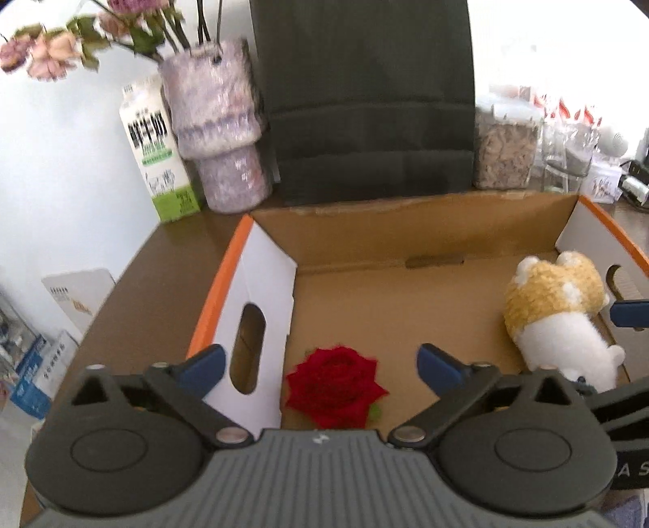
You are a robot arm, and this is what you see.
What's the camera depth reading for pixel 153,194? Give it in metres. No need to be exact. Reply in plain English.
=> 0.41 metres.
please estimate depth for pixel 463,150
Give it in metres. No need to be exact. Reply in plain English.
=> The depth is 0.33 metres.
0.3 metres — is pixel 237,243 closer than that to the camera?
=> Yes
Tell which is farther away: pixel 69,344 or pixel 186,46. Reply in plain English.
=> Pixel 69,344 lies farther out.
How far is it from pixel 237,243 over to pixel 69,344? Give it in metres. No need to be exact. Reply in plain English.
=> Roughly 1.32 metres.
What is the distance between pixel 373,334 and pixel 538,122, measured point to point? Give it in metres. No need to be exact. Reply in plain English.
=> About 0.36 metres apart.
